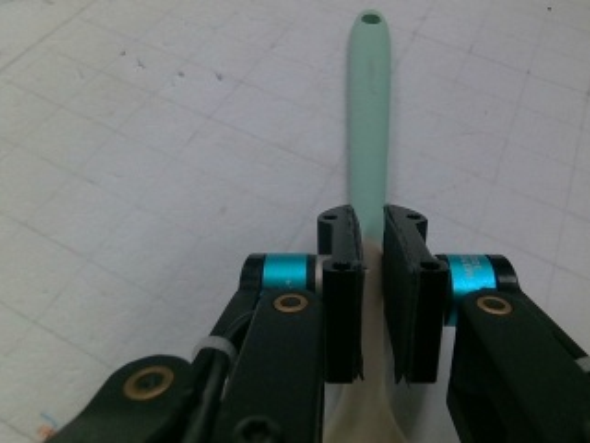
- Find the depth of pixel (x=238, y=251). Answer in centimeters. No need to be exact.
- 12 cm
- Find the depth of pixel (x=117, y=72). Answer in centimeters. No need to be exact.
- 15 cm
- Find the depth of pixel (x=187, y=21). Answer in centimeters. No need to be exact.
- 17 cm
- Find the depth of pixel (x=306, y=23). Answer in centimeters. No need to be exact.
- 17 cm
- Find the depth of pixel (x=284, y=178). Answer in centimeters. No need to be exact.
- 13 cm
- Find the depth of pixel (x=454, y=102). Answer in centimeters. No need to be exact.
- 14 cm
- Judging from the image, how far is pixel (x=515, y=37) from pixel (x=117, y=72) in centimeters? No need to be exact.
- 16 cm
